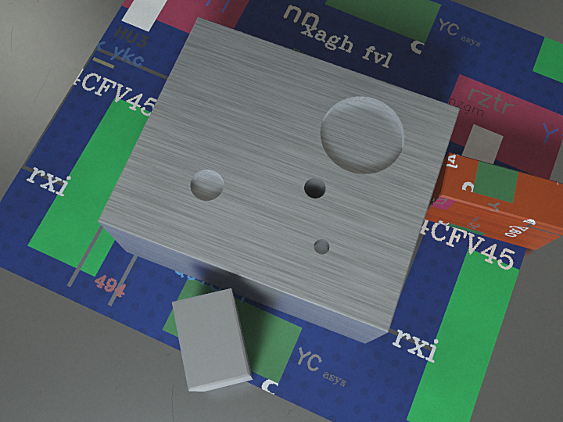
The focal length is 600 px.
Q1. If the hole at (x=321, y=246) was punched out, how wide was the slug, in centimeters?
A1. 0.6

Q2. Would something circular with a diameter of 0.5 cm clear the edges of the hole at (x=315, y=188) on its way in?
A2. yes

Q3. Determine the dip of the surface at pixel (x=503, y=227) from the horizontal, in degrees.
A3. 90

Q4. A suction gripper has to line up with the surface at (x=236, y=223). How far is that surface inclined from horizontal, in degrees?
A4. 0

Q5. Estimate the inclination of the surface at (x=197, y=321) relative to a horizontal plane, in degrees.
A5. 0

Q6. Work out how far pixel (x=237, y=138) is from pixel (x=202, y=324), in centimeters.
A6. 8.0

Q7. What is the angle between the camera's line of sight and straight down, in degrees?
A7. 17

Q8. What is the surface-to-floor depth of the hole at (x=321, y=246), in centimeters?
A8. 0.6

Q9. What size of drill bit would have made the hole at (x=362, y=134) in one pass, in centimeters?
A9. 3.6

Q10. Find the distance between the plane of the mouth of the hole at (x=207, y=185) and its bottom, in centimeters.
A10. 0.5

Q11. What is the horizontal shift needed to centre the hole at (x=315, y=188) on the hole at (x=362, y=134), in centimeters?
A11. 3.2

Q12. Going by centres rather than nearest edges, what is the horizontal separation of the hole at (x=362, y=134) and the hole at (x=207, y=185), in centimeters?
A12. 7.0

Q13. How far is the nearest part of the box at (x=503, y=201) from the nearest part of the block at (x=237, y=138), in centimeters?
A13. 0.5

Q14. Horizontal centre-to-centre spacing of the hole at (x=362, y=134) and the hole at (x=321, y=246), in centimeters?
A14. 5.3

